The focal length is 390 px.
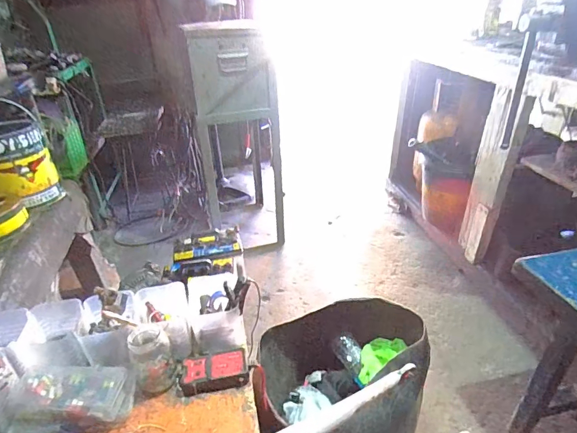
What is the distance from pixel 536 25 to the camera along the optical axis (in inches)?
39.63

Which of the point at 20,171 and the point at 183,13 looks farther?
the point at 183,13

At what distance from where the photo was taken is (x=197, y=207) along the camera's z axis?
206.5 centimetres

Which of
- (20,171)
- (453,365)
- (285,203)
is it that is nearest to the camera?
(20,171)

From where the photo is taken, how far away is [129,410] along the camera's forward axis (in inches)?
23.25

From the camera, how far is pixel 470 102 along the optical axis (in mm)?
1744

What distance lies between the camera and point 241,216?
6.665 feet

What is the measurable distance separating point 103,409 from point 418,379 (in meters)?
0.572

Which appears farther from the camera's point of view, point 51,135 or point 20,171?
point 51,135

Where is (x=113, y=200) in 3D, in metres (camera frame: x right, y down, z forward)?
(-0.922, -0.083, 2.060)

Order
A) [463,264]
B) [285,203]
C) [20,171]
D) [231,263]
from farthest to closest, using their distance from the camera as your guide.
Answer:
[285,203]
[463,264]
[231,263]
[20,171]

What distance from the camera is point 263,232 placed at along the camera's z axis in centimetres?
190.8

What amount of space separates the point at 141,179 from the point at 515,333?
1.995 meters

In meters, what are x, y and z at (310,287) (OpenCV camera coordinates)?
(0.087, 0.286, 1.569)

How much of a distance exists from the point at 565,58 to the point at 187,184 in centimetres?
149.5

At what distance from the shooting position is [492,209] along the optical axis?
1.412m

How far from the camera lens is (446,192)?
1.651 meters

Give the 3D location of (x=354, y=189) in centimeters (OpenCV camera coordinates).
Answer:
(36.8, -14.9, 219.2)

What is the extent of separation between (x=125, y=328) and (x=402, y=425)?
0.562 m

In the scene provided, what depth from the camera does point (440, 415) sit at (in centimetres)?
108.8

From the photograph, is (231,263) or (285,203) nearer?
(231,263)

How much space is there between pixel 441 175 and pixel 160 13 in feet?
5.451

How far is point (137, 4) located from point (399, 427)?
2.265 m
